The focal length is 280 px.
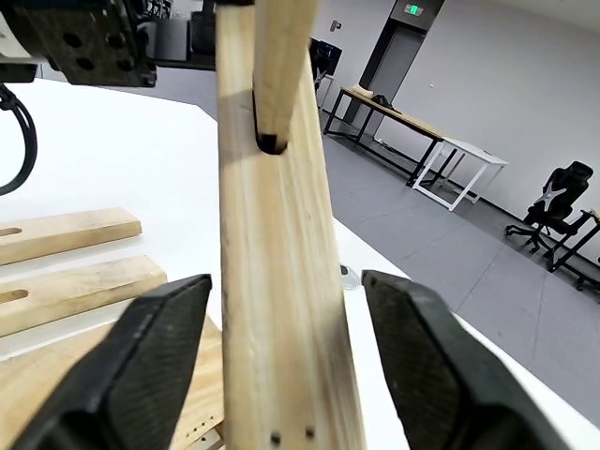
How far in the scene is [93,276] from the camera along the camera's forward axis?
0.256 m

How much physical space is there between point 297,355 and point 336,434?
22 millimetres

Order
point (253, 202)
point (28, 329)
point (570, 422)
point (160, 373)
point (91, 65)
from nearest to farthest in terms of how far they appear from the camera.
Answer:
point (160, 373), point (253, 202), point (91, 65), point (28, 329), point (570, 422)

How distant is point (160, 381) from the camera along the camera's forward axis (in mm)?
66

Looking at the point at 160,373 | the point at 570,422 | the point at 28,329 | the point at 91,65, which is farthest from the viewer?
the point at 570,422

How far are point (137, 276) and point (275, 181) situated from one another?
23.0 cm

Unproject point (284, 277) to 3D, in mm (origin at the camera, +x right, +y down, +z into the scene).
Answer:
(-4, 10, 89)

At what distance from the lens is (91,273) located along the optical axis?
0.257 m

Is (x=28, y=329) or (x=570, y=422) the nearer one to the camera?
(x=28, y=329)

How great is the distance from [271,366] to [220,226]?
1.83 inches

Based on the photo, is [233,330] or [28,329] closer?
[233,330]

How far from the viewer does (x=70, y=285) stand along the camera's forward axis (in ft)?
0.789

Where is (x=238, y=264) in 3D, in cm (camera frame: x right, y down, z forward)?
(-1.8, 0.5, 8.8)

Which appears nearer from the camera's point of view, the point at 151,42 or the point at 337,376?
the point at 337,376

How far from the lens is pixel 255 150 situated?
10.3 centimetres

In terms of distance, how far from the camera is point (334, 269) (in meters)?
0.095

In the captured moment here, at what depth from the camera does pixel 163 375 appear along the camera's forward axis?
6.7cm

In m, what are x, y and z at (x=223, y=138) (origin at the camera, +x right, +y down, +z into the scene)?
(-0.027, -0.040, 0.104)

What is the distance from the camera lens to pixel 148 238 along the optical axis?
0.331 m

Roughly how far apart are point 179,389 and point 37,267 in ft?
0.898

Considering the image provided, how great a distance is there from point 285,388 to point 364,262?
39.8 centimetres

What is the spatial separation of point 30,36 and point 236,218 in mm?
133

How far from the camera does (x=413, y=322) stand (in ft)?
0.222
